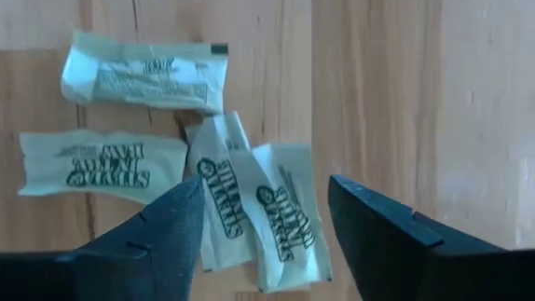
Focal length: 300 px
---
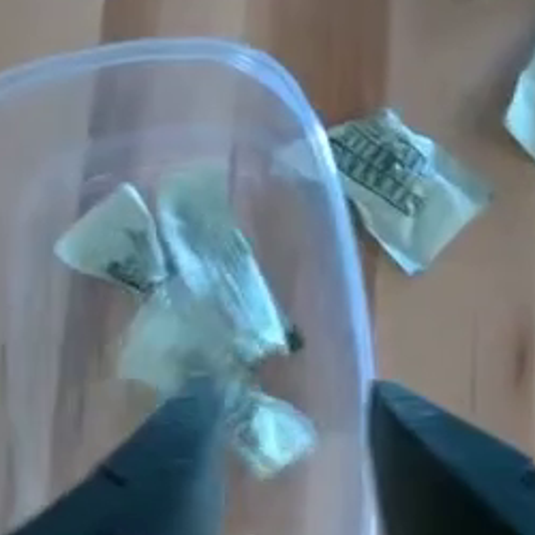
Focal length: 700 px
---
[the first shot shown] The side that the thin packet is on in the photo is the left.
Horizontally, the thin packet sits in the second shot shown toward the right.
